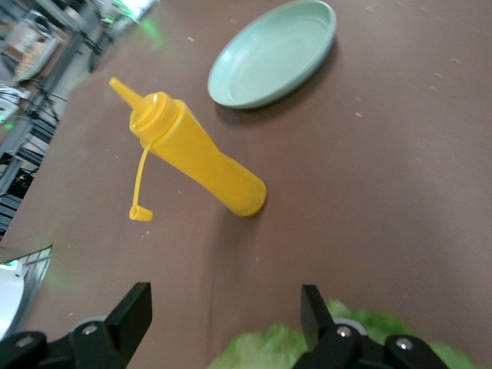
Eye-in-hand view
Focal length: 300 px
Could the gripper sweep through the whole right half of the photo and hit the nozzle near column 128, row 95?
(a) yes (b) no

b

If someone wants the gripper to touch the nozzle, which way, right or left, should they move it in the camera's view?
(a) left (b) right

a

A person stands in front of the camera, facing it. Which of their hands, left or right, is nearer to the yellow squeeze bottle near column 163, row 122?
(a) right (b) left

a

